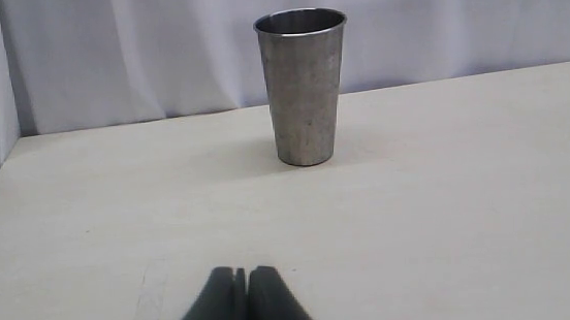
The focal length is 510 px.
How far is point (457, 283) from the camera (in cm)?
37.3
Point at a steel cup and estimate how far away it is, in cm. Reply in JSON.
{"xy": [304, 91], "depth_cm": 48.6}
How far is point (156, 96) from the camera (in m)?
0.664
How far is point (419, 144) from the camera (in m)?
0.554
